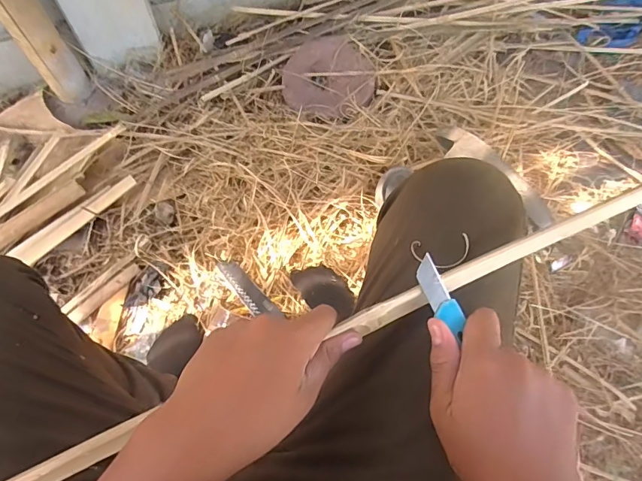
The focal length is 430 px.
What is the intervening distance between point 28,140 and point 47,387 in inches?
34.32

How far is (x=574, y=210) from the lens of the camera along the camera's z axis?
0.89 m

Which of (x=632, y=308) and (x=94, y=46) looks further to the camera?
(x=94, y=46)

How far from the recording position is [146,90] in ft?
3.54

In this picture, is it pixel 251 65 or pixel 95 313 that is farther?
pixel 251 65

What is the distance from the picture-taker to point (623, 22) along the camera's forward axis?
1.13 metres

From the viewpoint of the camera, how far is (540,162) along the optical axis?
94.9cm

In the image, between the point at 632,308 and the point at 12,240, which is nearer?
the point at 632,308

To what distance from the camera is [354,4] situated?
3.656 ft

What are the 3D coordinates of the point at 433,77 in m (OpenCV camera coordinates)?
(0.261, -0.380, 1.009)

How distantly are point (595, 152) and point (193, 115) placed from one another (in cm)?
91.0

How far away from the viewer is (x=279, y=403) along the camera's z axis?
0.935 ft

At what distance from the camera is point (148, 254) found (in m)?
0.85

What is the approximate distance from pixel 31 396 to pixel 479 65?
1.08m

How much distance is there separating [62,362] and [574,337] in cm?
77.4

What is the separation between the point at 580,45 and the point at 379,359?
111.9 cm

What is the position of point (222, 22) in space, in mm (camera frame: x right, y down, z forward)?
(-261, -575, 1145)

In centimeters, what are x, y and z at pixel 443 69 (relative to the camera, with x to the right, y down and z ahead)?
(29.2, -40.9, 103.8)

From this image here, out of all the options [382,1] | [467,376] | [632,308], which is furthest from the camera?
[382,1]

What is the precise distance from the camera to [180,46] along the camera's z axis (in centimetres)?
109.9

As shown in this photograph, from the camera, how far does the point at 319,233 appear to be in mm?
859

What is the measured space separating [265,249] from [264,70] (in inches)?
18.03

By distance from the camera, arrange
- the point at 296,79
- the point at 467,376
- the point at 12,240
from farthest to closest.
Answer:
the point at 296,79
the point at 12,240
the point at 467,376
